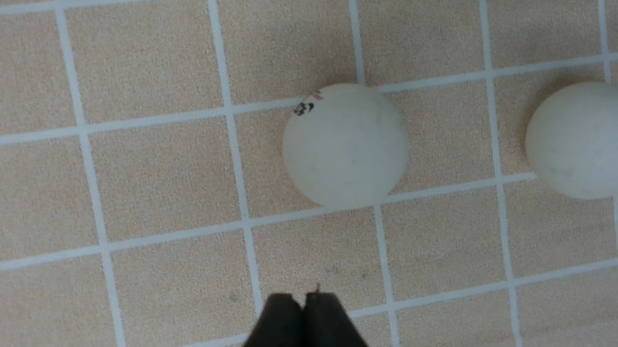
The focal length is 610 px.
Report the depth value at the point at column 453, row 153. 22.3 cm.
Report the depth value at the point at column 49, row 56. 19.1 cm.
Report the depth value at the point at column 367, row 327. 22.1 cm.
